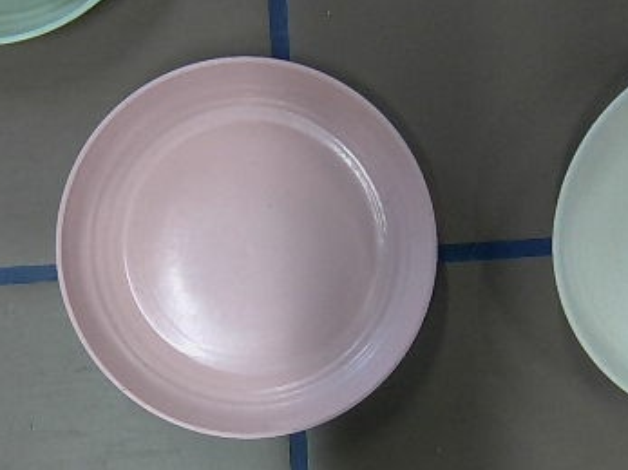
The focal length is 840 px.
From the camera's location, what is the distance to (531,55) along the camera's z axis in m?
0.470

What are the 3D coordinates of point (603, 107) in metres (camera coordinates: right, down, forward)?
(0.156, -0.068, 0.472)

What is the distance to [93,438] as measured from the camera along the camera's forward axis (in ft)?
1.545

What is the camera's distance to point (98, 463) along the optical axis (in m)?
0.471

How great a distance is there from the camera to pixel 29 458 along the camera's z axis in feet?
1.542

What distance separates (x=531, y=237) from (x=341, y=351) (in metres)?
0.122

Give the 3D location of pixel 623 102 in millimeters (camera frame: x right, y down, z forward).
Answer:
(156, -67, 444)

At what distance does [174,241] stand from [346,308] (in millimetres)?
103

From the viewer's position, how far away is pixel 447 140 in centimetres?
47.1

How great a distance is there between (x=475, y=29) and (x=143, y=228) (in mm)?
209

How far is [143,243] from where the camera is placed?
46.2 centimetres

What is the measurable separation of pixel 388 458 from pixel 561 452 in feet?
0.323

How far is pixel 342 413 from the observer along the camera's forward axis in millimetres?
475

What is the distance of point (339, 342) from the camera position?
47.1cm

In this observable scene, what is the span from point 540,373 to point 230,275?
183 millimetres

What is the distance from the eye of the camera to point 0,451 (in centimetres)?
46.9

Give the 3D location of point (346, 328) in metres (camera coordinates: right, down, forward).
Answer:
(0.018, 0.053, 0.472)

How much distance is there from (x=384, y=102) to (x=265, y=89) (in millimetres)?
66
